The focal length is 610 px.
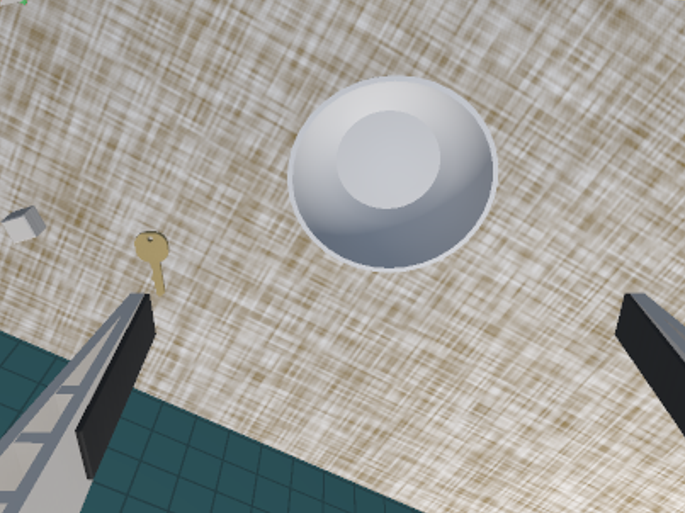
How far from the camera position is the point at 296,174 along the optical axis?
0.35 meters

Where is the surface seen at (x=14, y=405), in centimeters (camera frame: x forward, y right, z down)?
(63.1, -33.9, 15.3)

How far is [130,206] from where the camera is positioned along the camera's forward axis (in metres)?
0.39

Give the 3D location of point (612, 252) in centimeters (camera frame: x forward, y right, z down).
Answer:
(40.9, 17.7, -0.3)

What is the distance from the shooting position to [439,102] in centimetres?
34.4

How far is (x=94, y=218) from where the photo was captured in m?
0.40

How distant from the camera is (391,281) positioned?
1.377 ft

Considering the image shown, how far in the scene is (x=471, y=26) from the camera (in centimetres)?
34.1

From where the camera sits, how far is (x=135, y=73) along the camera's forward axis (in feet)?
1.16

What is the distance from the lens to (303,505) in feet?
2.40
